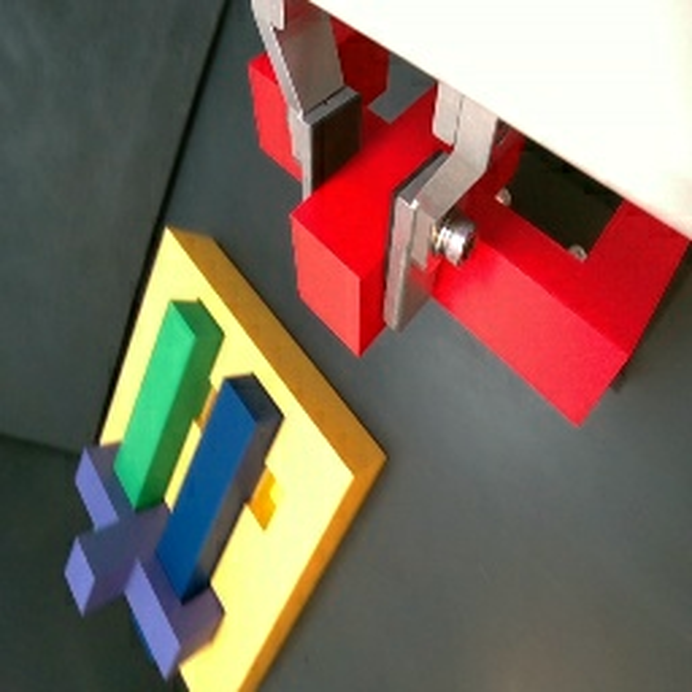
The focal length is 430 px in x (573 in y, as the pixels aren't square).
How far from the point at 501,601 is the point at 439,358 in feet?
0.417

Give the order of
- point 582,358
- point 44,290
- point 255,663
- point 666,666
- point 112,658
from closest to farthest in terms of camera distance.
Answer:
point 582,358 → point 666,666 → point 255,663 → point 112,658 → point 44,290

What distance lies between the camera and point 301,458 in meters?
0.293

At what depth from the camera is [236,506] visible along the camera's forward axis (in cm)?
31.9

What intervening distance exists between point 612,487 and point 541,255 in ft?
0.550

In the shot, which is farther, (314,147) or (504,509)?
(504,509)

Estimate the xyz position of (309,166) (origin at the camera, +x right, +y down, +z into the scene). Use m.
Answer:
(-0.010, -0.046, 0.143)

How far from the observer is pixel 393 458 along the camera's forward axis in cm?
31.6

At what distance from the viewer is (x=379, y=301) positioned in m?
0.144

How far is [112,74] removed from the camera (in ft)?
1.270

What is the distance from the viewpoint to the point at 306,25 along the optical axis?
0.126m

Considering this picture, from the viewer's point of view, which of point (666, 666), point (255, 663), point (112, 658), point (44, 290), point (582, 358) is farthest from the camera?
point (44, 290)

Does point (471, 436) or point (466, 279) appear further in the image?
point (471, 436)

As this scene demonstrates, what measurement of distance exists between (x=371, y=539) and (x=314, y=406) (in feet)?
0.306

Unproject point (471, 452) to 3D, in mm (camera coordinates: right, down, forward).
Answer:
(90, 53, 285)

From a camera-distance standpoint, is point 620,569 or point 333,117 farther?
point 620,569

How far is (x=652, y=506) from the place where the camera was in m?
0.233

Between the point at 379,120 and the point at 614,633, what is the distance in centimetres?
25.3

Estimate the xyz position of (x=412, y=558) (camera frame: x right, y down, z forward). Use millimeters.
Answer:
(54, 115, 309)

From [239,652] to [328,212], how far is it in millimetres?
296

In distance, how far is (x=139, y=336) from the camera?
387 mm

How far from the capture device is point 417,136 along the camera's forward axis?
0.159 meters

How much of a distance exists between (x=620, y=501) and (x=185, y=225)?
0.404m
